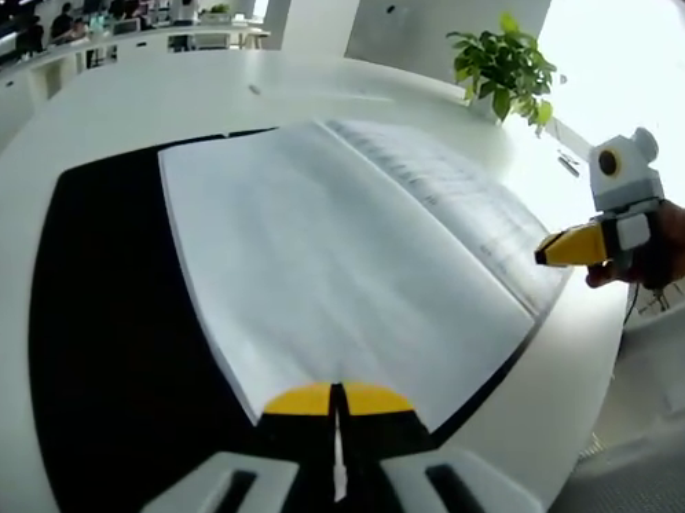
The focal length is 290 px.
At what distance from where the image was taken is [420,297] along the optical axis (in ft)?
0.56

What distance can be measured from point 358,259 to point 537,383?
149 mm

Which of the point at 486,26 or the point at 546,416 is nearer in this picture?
the point at 546,416

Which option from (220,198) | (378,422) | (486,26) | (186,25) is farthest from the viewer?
(186,25)

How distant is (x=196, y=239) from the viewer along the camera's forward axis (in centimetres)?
16.4

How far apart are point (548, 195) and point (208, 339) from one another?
530 mm

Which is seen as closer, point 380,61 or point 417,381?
point 417,381

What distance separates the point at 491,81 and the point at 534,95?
148mm

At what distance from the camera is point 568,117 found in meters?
1.59

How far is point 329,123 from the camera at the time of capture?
31.8 centimetres

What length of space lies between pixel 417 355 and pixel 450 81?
9.645ft

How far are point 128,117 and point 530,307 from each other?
488 mm

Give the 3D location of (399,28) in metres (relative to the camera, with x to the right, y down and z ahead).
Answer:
(0.644, -2.490, 2.404)

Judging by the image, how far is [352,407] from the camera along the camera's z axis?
0.08 m

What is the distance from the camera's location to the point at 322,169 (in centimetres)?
24.5

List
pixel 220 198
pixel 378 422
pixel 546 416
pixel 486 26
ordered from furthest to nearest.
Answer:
pixel 486 26, pixel 220 198, pixel 546 416, pixel 378 422

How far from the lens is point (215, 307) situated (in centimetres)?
13.7

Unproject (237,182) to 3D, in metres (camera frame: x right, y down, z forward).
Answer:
(-0.083, -0.059, 0.213)

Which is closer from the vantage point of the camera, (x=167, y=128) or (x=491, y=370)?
(x=491, y=370)

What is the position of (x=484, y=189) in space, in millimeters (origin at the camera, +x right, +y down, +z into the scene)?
(170, -79, 310)

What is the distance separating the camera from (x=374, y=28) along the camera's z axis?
2.61 m

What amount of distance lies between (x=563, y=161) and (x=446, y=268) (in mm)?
955

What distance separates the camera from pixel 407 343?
0.15 metres
